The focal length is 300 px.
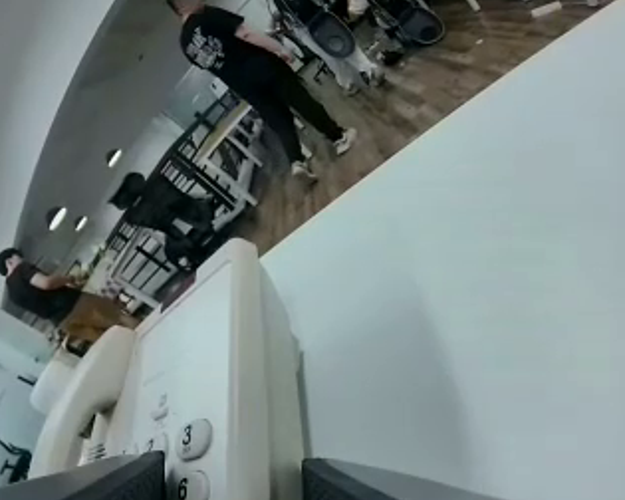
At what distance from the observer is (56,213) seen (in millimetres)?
4072

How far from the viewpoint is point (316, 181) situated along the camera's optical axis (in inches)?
88.05

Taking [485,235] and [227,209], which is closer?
[485,235]

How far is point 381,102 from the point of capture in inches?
93.70

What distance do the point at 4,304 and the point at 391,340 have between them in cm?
592.6

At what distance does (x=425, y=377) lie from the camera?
4.68 inches

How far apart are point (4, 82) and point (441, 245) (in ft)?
11.705

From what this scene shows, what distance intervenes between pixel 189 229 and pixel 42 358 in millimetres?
3873

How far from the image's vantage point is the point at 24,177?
89.65 inches

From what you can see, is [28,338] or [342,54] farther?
[28,338]

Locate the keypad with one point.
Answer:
[179, 495]

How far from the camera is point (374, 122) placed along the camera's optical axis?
223.4 cm

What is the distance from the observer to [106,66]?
438.4cm

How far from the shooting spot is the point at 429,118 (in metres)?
1.760

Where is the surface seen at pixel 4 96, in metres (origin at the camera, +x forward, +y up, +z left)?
(1.785, 1.653, 2.694)

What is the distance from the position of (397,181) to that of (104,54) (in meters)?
6.503

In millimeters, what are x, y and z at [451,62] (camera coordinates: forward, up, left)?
(2014, 1318, -1017)

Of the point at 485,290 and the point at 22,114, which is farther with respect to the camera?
the point at 22,114
